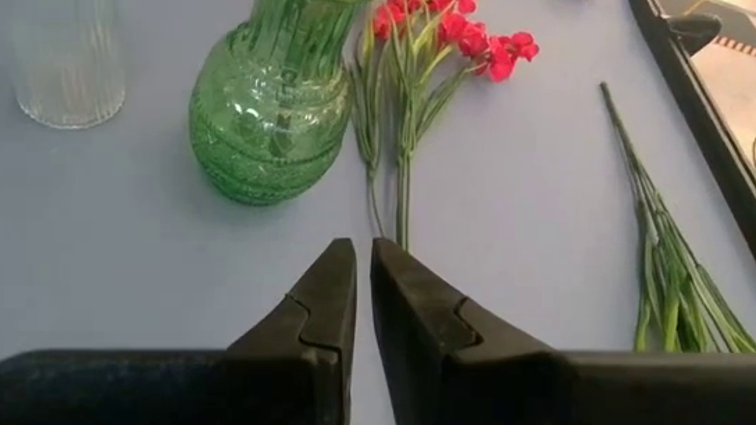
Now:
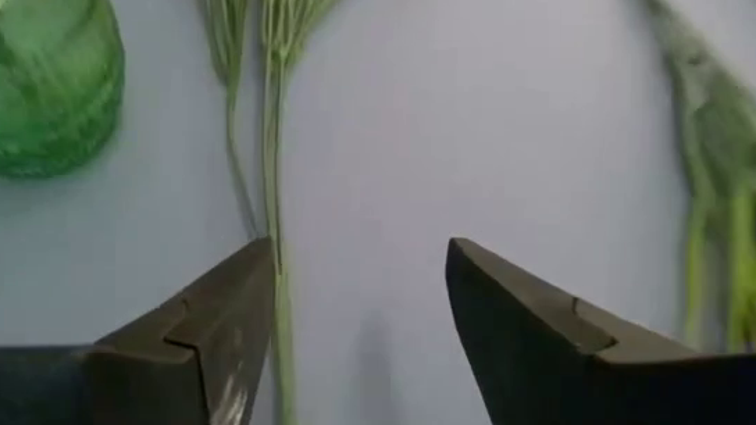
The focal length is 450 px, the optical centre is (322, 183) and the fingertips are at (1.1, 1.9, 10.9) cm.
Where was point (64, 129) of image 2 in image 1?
[280, 191]
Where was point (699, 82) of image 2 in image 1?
[658, 227]
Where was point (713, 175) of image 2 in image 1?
[658, 290]
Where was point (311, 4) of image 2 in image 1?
[425, 120]
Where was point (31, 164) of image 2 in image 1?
[248, 197]
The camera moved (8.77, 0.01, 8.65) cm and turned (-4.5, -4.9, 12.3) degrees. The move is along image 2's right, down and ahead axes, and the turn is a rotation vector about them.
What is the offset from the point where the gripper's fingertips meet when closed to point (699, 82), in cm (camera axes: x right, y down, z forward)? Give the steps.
Same point in image 1: (658, 227)
Lens distortion: small
Corrected for the turn = (658, 227) rotated by (4.5, 4.9, -12.3) degrees = (721, 111)
Disparity in y = 111 − 82 = 29 px
Pixels from centre = 111 − 183 = -72 px
Depth = (focal length × move down − pixels from centre × move ahead) ÷ disparity = (450 × 0.01 − (-72) × 8.65) ÷ 29 = (4.5 − (-622.8)) ÷ 29 = 627.3 ÷ 29 = 21.6 cm
Right of the camera ≈ 18.4 cm
Down from the camera ≈ -4.9 cm
From the fingertips = (right, down, depth) − fingertips = (18.4, -4.9, 21.6) − (1.1, 1.9, 10.9) = (17.3, -6.8, 10.7) cm
If I closed now, would that point be between the fingertips? no
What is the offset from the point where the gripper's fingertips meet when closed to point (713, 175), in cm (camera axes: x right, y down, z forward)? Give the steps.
Same point in image 1: (658, 290)
Lens distortion: small, but there's too little parallax to triangulate reliably
Estimated depth ≈ 18.5 cm
Right of the camera ≈ 16.3 cm
Down from the camera ≈ -0.3 cm
From the fingertips = (right, down, depth) − fingertips = (16.3, -0.3, 18.5) − (1.1, 1.9, 10.9) = (15.2, -2.2, 7.6) cm
If I closed now, would that point be between the fingertips? no
